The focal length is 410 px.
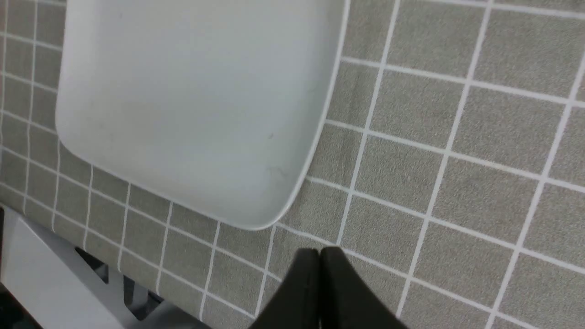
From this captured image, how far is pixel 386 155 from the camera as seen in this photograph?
25.6 centimetres

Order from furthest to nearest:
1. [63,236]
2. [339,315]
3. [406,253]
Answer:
1. [63,236]
2. [406,253]
3. [339,315]

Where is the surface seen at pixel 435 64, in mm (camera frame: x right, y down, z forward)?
(77, -62, 237)

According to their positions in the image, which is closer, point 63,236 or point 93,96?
point 93,96

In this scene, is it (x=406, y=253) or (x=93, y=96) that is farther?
(x=93, y=96)

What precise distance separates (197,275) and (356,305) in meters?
0.28

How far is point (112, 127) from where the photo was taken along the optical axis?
0.35m

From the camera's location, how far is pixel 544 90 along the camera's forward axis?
214 millimetres

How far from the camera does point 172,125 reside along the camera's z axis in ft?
1.07

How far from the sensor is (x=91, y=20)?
34.9cm

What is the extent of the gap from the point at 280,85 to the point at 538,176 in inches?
6.40

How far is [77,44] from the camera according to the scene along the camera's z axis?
0.35m

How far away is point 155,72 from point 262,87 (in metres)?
0.10

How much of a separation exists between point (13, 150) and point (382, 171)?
1.377 ft

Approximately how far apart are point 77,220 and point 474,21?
390mm

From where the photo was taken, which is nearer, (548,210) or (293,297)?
(293,297)

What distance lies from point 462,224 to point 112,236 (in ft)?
1.02

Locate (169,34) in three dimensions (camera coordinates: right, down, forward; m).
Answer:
(-0.101, -0.106, 0.319)

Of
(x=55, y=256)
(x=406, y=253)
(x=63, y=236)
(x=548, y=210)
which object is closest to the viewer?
(x=548, y=210)

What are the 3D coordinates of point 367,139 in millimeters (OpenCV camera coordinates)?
(42, -21, 261)

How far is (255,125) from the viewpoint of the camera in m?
0.29

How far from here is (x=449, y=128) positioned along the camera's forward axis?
23.8cm

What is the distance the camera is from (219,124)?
0.31 meters
